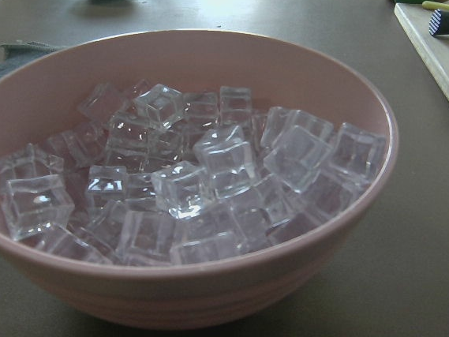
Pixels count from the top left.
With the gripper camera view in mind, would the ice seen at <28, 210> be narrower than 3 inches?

yes

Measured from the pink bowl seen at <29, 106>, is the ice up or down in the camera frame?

down

